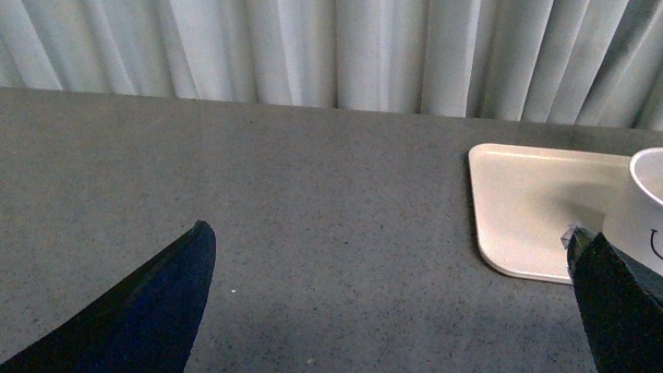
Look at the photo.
Input: Fingertips to the mug, what's the distance?
(A) 195 mm (B) 371 mm (C) 706 mm
Output: B
